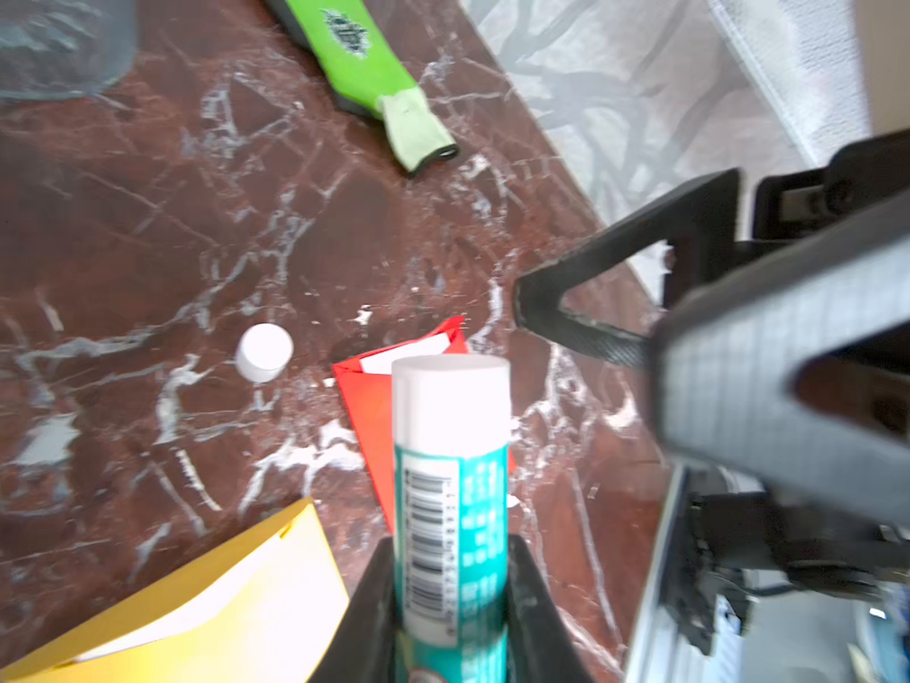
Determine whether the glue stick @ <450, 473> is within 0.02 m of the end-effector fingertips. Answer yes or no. no
